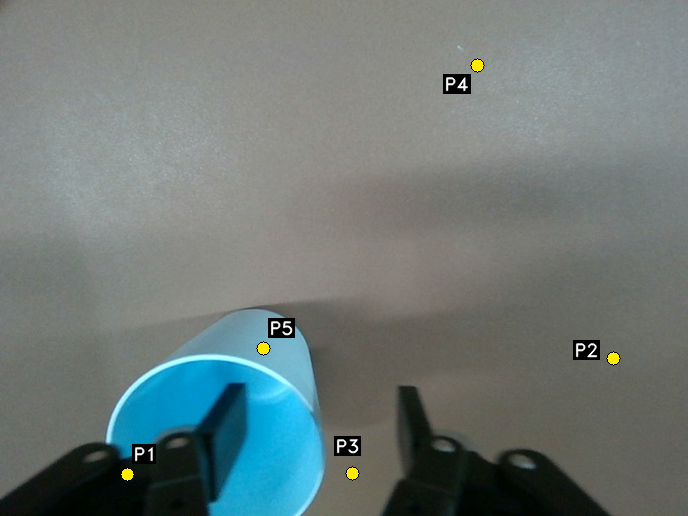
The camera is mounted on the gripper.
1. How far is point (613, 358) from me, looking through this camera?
Point (613, 358) sits about 235 mm away.
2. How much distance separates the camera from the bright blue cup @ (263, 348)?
About 161 mm from the camera.
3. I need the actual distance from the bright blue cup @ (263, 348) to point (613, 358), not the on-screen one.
About 199 mm, straight-line.
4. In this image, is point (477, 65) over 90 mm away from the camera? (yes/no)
Yes.
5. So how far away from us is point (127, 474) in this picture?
It's 107 mm away.
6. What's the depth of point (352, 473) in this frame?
245 mm, roughly.
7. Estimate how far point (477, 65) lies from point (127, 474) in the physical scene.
They're about 214 mm apart.
